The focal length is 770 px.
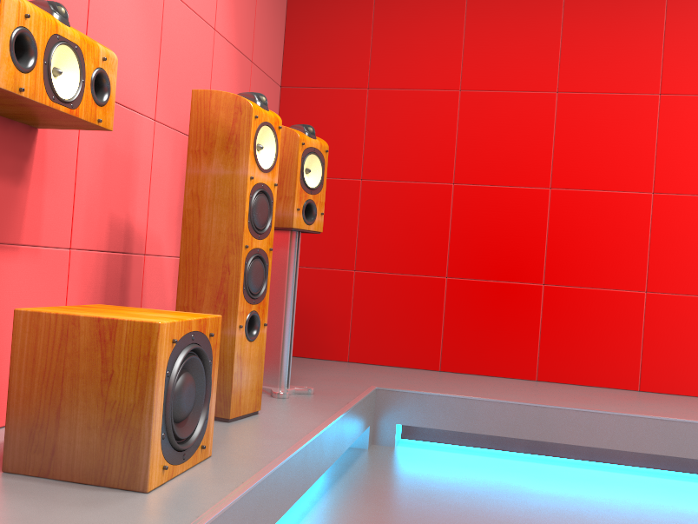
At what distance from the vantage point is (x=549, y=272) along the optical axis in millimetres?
4005

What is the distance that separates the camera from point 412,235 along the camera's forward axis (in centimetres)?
415

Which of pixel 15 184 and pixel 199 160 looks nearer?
pixel 15 184

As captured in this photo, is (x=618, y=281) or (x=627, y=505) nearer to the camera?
(x=627, y=505)

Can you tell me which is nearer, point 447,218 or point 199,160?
point 199,160

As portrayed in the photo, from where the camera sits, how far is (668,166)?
3901 millimetres

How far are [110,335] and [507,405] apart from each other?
2.05 m

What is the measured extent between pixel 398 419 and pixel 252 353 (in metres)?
1.08

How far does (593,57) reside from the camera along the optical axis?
3989 mm

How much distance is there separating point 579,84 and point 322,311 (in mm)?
1801

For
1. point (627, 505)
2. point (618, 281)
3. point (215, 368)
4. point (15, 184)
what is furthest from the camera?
point (618, 281)

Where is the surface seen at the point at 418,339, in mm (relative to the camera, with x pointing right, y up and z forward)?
(374, -414, 4127)

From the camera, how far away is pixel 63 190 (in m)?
2.30

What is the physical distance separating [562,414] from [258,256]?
1.52 m

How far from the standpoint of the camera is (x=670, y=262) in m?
3.89

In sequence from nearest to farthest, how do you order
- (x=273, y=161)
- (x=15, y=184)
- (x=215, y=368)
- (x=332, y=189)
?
(x=215, y=368) → (x=15, y=184) → (x=273, y=161) → (x=332, y=189)

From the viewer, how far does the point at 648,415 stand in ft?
10.3

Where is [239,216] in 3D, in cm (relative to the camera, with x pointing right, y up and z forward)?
(-34, 14, 239)

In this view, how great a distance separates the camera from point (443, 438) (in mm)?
3495

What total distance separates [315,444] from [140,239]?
104cm

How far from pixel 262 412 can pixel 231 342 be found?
1.11ft

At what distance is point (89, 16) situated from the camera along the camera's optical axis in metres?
2.37

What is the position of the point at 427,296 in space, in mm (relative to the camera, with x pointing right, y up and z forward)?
(420, -186, 4127)
